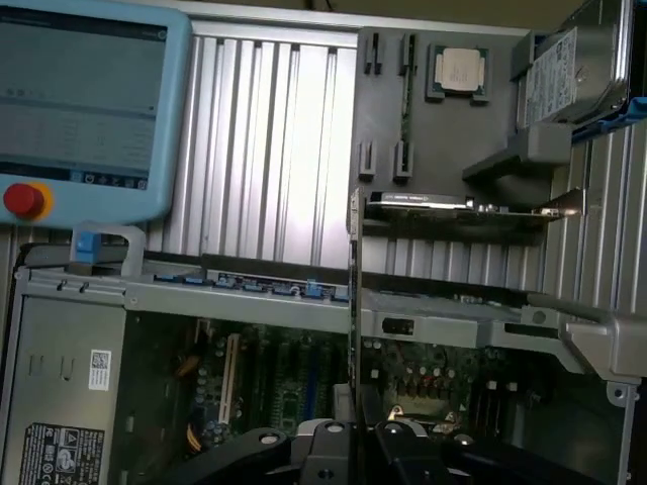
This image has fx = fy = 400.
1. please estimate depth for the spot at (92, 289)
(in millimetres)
250 mm.
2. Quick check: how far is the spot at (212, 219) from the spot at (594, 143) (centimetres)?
41.3 cm.
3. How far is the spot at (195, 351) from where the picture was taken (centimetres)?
34.0 cm.
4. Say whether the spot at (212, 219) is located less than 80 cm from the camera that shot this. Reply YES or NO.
YES.
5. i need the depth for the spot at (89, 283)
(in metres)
0.252 m.
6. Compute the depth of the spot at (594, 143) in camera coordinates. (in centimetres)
41.9 cm.
